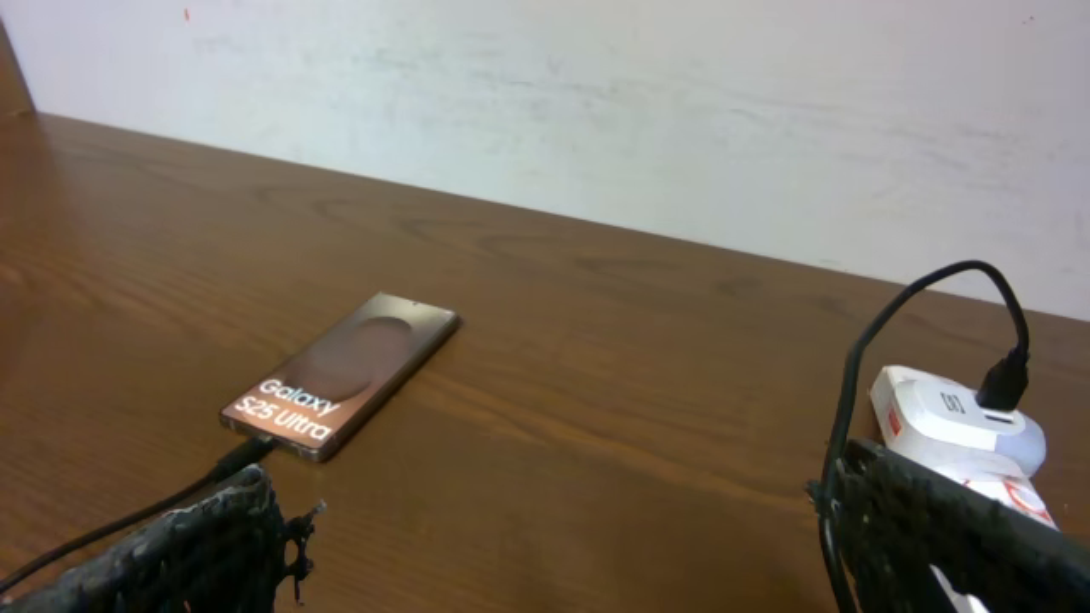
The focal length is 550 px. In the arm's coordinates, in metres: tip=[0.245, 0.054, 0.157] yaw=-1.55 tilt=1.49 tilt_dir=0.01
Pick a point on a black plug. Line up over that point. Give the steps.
Black plug: at (1005, 383)
Going straight down, the gripper lands: below the picture
Error right in the picture ≈ 0.254 m
Error up in the picture ≈ 0.168 m
Picture right, in the arm's axes = (cos(yaw), sin(yaw)) = (cos(-1.55), sin(-1.55)) = (0.021, -1.000)
Picture up, in the arm's axes = (-sin(yaw), cos(yaw)) = (1.000, 0.021)
Move = error right · picture right + error up · picture up = 0.254 · (0.021, -1.000) + 0.168 · (1.000, 0.021) = (0.173, -0.250) m
Target = tip + move = (0.245, 0.054) + (0.173, -0.250) = (0.418, -0.196) m
Distance to move = √(0.173² + (-0.250)²) = 0.304 m
Already lined up (within 0.02 m)? 0.304 ≥ 0.02, so no
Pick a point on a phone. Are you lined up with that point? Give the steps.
Phone: at (309, 406)
Going straight down, the gripper lands: below the picture
Error right in the picture ≈ -0.129 m
Error up in the picture ≈ 0.194 m
Picture right, in the arm's axes = (cos(yaw), sin(yaw)) = (cos(-1.55), sin(-1.55)) = (0.021, -1.000)
Picture up, in the arm's axes = (-sin(yaw), cos(yaw)) = (1.000, 0.021)
Move = error right · picture right + error up · picture up = -0.129 · (0.021, -1.000) + 0.194 · (1.000, 0.021) = (0.191, 0.133) m
Target = tip + move = (0.245, 0.054) + (0.191, 0.133) = (0.436, 0.187) m
Distance to move = √(0.191² + 0.133²) = 0.233 m
Lined up (within 0.02 m)? 0.233 ≥ 0.02, so no
